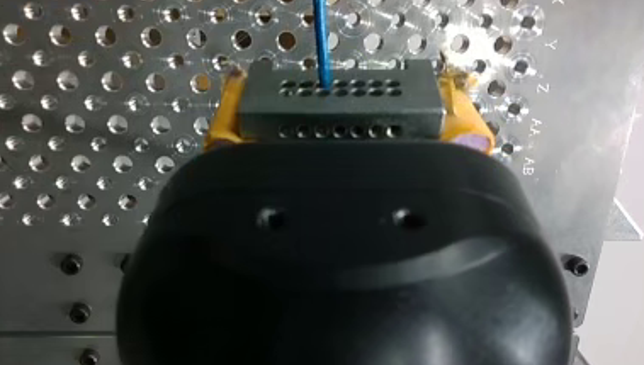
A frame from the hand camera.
**the depth at the dark connector at (337, 123)? I need it in inches. Number only.**
5

**How far into the scene is point (469, 46), counting from the camera? I need it in inches. Number only.**
9

**Would you say point (622, 284) or point (175, 55) is farther from the camera?**
point (622, 284)

**Judging from the image, how far is point (527, 82) from the dark connector at (337, 123)? I need it in inches. Number only.**
6

**Depth estimate for point (169, 153), please. I need it in inches. Number only.**
10

